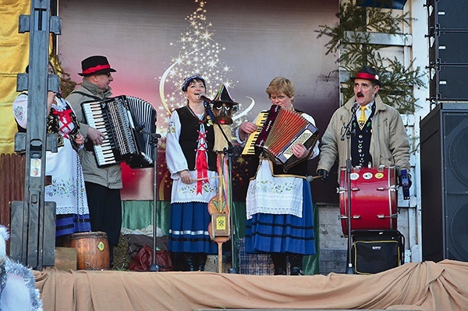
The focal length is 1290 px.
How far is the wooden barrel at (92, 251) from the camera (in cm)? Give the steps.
Edge pixels: (70, 246), (109, 246)
Actual size ~ 28.8 cm
Size in the image = 109 - 70 = 39 px
Distance = focal length * actual size / size in the image = 1290 * 28.8 / 39 = 952.6 cm
